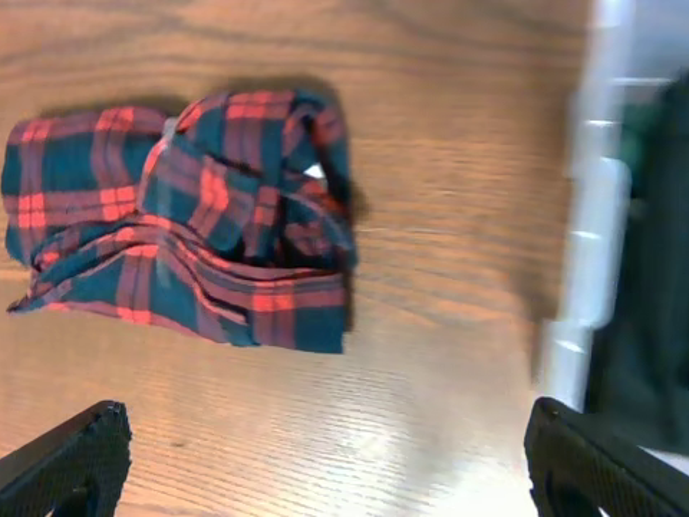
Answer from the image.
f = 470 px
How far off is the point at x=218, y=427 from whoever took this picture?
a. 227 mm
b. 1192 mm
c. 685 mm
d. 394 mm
d.

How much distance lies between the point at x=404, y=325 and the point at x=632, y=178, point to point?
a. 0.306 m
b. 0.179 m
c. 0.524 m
b.

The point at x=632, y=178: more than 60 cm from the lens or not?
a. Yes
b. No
b.

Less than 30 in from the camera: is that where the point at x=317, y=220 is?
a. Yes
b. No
a.

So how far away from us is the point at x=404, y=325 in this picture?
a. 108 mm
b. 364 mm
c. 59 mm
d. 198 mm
b.

